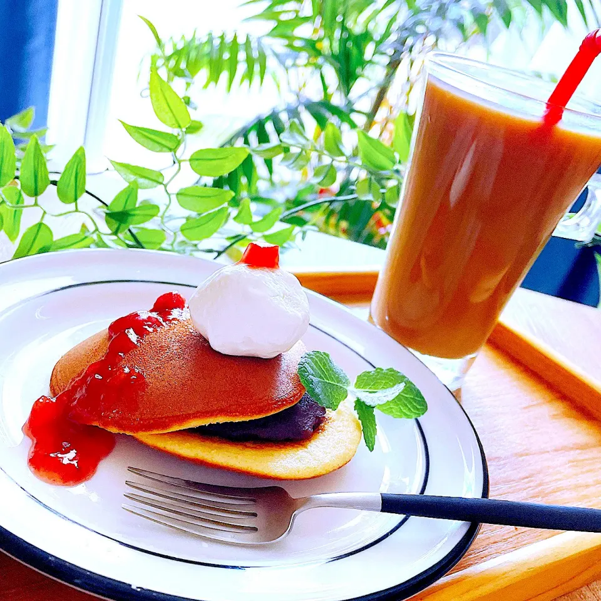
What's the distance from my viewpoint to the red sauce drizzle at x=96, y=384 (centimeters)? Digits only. 34
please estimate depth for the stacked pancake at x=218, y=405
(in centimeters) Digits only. 34
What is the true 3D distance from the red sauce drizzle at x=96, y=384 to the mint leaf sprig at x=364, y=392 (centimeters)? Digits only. 10
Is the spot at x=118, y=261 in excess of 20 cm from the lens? Yes.
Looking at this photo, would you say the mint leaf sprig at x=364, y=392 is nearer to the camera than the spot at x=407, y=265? Yes.
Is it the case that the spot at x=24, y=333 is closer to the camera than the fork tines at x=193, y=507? No.
